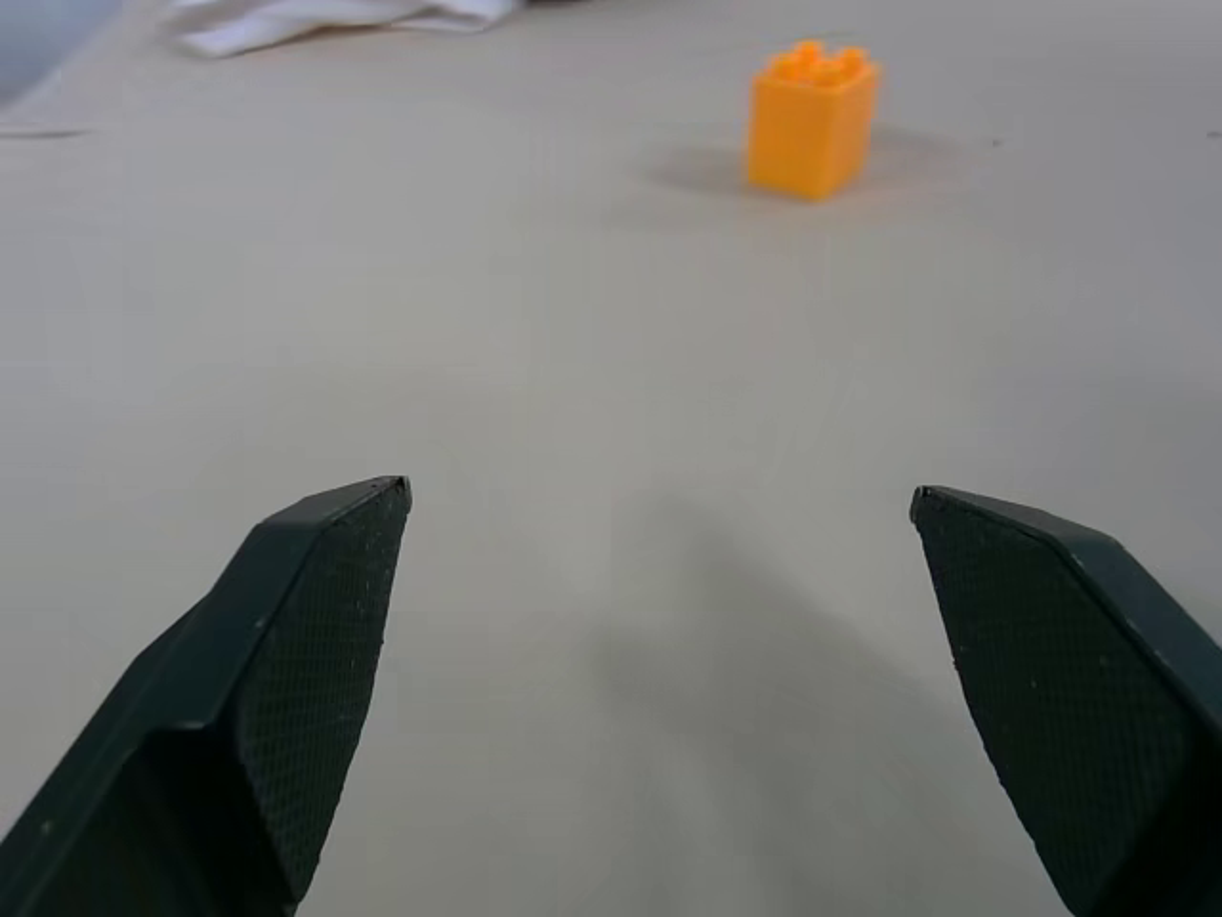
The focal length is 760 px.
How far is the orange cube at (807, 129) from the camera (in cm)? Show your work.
Real span ~ 5.1 cm
Edge pixels: (800, 197), (818, 43)
Span in the image = sqrt((818 - 800)**2 + (197 - 43)**2) = 155 px
Depth = focal length * real span / span in the image = 760 * 5.1 / 155 = 25.0 cm
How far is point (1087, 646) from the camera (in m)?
0.067
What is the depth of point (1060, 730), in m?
0.070
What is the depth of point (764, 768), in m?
0.106
